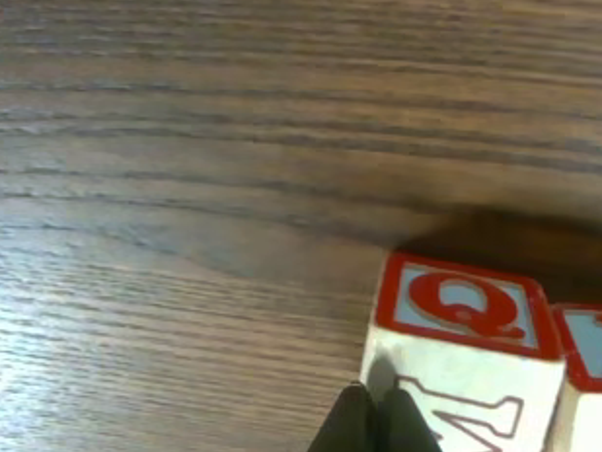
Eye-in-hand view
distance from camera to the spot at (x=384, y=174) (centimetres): 11.6
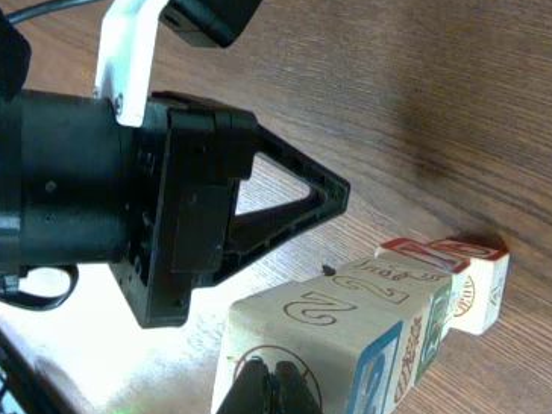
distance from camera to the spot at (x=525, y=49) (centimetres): 20.1
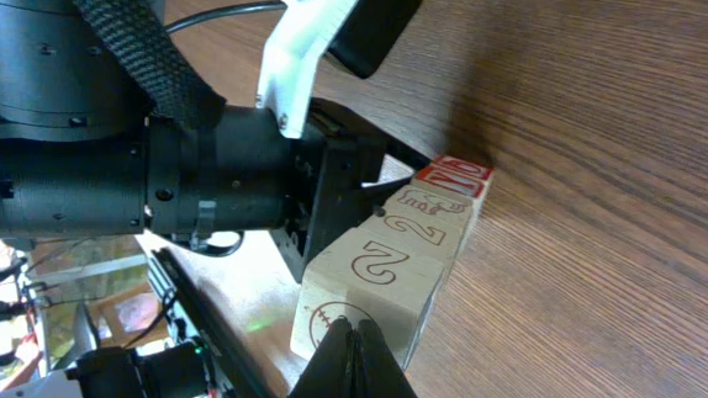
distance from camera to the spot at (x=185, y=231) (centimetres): 16.2
